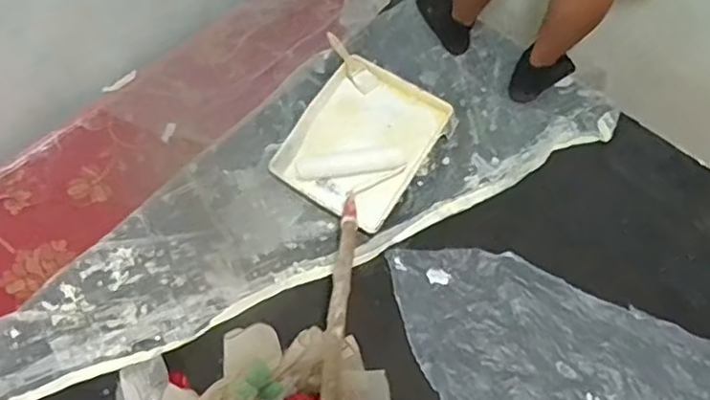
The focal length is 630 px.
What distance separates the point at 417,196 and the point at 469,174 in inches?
5.19

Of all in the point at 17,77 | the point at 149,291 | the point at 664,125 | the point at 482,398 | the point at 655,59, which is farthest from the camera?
the point at 664,125

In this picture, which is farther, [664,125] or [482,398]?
[664,125]

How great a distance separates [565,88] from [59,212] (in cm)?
124.5

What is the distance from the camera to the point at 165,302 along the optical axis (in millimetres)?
1324

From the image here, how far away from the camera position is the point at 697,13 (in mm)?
1710

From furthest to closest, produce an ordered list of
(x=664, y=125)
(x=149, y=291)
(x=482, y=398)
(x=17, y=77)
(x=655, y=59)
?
(x=664, y=125), (x=655, y=59), (x=17, y=77), (x=149, y=291), (x=482, y=398)

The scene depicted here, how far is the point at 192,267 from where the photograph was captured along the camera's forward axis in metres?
1.342

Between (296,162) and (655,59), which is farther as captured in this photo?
(655,59)

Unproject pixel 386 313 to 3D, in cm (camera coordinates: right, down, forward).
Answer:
(6.5, 23.8, 131.1)

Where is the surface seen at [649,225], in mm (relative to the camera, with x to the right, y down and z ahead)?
(633, 55, 1346)

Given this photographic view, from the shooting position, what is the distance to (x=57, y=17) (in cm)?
156.2

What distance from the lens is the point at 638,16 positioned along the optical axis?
1827mm

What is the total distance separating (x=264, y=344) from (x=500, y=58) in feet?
3.049

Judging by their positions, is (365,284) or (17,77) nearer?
(365,284)

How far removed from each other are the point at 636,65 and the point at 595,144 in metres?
0.716

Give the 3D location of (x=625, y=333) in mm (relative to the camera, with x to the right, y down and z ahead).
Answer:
(536, 265, 1239)

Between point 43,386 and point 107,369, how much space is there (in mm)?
124

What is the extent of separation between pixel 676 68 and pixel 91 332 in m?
1.766

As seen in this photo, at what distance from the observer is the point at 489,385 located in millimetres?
1218

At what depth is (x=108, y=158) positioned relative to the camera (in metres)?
1.591

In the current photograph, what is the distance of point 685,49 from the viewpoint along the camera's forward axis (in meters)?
1.818

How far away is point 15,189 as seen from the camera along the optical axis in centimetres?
152.4
